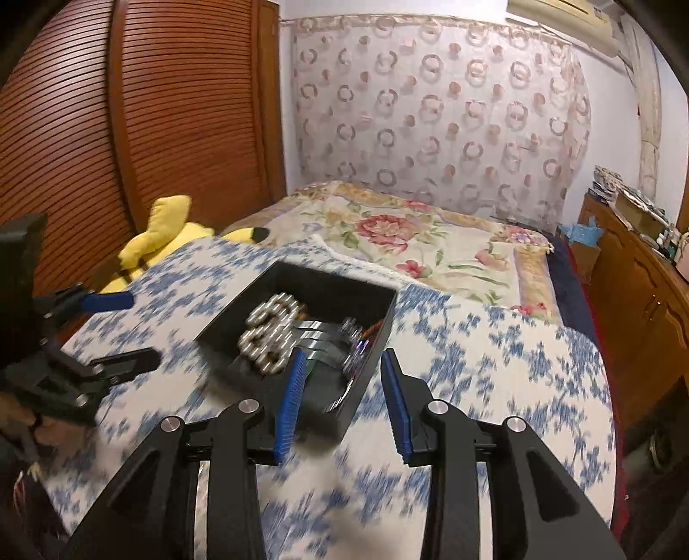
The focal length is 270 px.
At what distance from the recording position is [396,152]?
69.96 inches

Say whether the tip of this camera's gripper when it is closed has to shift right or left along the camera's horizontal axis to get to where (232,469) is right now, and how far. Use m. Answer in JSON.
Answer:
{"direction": "left", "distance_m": 0.028}

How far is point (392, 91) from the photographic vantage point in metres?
1.496

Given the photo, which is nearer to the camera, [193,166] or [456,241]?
[193,166]

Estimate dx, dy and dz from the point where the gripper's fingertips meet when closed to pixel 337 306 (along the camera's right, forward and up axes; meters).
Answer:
(-0.006, 0.135, 0.020)

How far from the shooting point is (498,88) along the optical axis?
1171 mm

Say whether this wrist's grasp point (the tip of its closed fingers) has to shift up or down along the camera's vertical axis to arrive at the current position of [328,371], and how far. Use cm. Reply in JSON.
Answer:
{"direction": "down", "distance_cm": 3.6}

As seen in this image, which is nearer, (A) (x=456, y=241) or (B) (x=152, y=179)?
(B) (x=152, y=179)

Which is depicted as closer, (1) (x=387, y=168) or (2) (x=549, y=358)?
(2) (x=549, y=358)

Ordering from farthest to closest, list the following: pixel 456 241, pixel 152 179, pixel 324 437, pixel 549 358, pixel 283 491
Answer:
pixel 456 241
pixel 152 179
pixel 549 358
pixel 324 437
pixel 283 491

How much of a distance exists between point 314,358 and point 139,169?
87.7 cm

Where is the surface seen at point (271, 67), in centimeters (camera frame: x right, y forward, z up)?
(-53.4, 140.7, 166.3)

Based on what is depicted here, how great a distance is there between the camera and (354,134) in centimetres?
180.8

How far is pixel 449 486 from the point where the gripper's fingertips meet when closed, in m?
0.086

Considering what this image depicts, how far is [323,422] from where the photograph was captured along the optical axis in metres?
0.158

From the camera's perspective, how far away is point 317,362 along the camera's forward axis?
0.715ft

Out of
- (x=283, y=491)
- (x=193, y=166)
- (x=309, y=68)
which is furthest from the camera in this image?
(x=309, y=68)

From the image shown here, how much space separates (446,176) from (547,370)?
6.145ft

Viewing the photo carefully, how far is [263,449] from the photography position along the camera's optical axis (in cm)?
6.1

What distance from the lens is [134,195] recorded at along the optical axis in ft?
2.055

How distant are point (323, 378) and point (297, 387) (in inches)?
5.41

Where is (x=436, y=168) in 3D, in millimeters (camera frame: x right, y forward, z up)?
(689, 1737, 903)

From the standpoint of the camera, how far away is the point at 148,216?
0.707m

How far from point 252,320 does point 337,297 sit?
8.5cm

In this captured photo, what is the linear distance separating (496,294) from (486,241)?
14.86 inches

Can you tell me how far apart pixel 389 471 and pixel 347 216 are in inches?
43.83

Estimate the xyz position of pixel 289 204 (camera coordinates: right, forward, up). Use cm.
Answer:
(-25.9, 121.3, 41.3)
